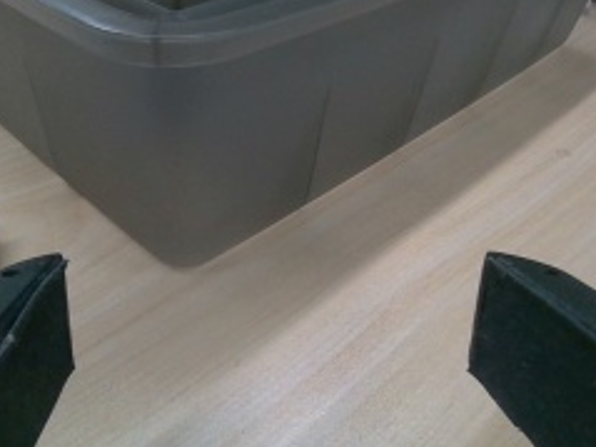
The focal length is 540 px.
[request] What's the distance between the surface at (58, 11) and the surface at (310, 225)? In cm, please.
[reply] about 10.6 cm
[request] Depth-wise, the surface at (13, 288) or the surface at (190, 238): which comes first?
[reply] the surface at (13, 288)
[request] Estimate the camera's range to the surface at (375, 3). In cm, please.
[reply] about 14.5 cm
